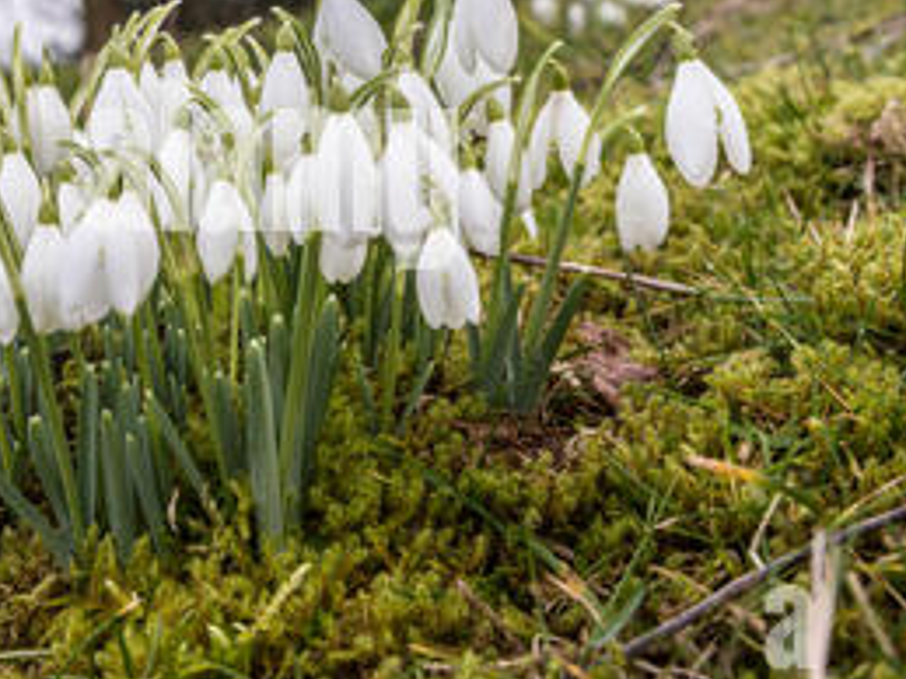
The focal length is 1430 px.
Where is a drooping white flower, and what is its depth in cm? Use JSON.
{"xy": [414, 187], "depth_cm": 25.1}
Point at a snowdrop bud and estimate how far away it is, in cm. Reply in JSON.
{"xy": [704, 124], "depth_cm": 27.2}
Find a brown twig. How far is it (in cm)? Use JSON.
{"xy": [610, 274], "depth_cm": 31.6}
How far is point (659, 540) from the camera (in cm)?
27.8
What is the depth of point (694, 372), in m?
0.32
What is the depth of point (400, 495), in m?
0.29
